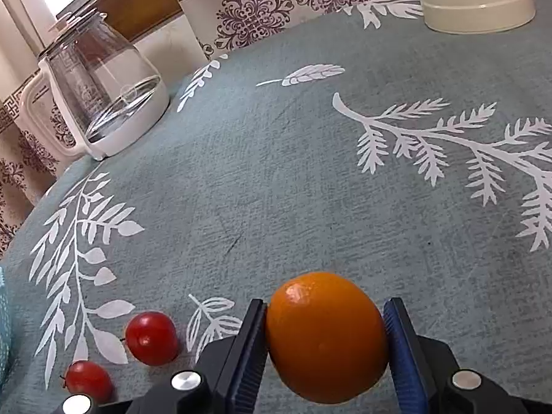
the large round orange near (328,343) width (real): 35 mm
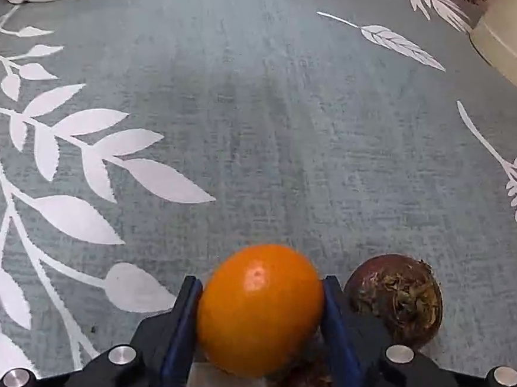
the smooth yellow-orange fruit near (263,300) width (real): 34 mm
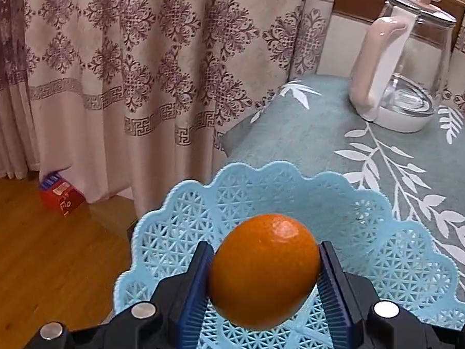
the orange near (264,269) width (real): 35 mm
